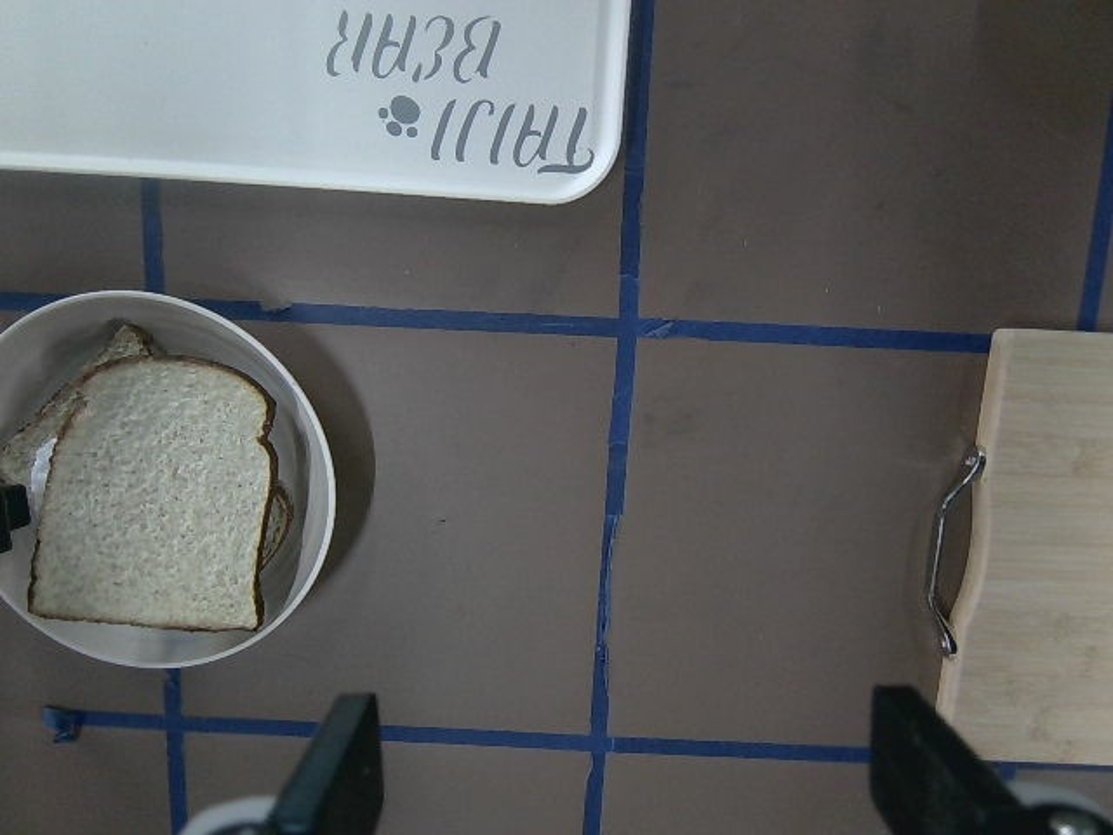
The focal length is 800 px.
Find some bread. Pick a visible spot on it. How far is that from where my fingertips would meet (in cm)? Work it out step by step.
Where the fingertips would meet: at (621, 714), depth ≈ 16.0 cm
Bread: at (164, 470), depth ≈ 39.4 cm
Forward = object depth - fingertip depth = 39.4 - 16.0 = 23.4 cm
Right of the fingertips ≈ -20.8 cm
Down from the fingertips ≈ -3.1 cm
Straight-line distance = sqrt(forward^2 + right^2 + down^2) = sqrt(23.4^2 + (-20.8)^2 + (-3.1)^2) = 31.5 cm
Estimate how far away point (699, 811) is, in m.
0.470
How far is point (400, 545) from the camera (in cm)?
44.0
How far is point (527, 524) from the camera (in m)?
0.437
